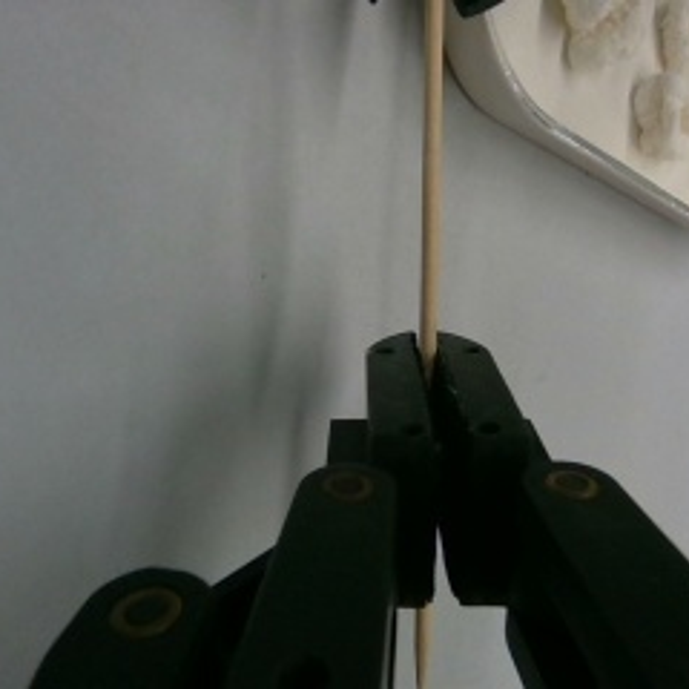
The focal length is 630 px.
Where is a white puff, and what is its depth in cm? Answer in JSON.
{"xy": [664, 107], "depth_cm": 16.9}
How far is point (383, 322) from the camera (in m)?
0.128
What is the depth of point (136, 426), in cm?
9.9
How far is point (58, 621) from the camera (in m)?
0.093
